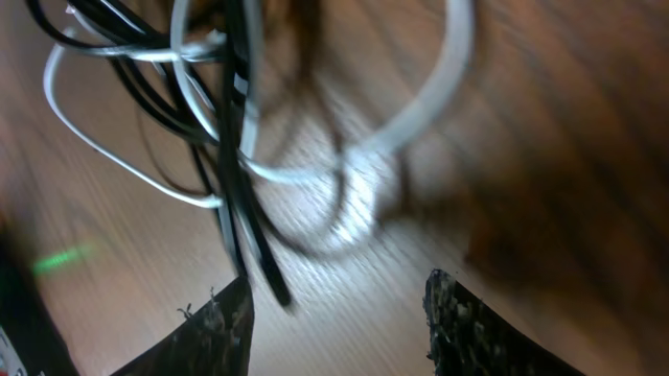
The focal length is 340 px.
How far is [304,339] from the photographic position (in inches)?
5.79

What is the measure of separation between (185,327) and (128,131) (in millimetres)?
147

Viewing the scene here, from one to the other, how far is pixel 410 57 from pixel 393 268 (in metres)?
0.07

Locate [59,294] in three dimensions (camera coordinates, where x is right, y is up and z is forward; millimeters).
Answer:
(-239, -95, 295)

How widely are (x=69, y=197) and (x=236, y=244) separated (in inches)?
6.59

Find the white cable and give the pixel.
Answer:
(444, 98)

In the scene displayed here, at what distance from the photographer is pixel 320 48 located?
11.0 centimetres

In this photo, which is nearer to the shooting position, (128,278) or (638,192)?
(638,192)

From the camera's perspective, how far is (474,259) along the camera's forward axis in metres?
0.10

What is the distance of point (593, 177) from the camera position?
0.08 meters

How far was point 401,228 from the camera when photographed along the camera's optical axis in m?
0.11

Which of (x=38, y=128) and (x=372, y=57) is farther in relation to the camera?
(x=38, y=128)

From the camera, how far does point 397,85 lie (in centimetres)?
10.0

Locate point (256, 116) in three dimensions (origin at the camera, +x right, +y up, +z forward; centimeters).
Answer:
(-2.9, 2.7, 13.1)

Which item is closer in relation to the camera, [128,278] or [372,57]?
[372,57]

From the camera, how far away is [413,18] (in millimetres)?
93

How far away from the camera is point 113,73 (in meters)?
0.17

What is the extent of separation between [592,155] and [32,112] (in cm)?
31.7
